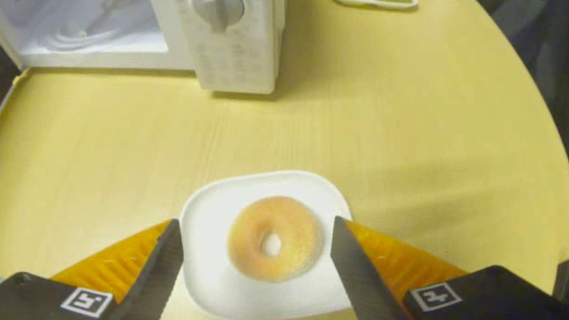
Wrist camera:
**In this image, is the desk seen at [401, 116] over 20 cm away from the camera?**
Yes

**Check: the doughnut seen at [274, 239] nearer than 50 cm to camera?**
Yes

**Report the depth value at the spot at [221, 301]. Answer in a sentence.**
The range from the camera to the spot at [221, 301] is 20.5 cm.

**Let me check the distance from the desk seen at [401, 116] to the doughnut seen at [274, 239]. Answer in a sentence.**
The real-world distance between the desk seen at [401, 116] and the doughnut seen at [274, 239] is approximately 18.9 cm.

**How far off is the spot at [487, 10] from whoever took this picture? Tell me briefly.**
The spot at [487, 10] sits 56.0 cm from the camera.

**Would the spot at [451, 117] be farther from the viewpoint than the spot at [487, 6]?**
No

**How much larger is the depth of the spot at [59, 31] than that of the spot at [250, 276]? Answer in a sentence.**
Taking the spot at [250, 276] as the reference, the spot at [59, 31] is farther away by 9.7 cm.

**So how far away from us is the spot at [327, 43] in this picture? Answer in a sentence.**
The camera's distance to the spot at [327, 43] comes out to 34.7 cm.

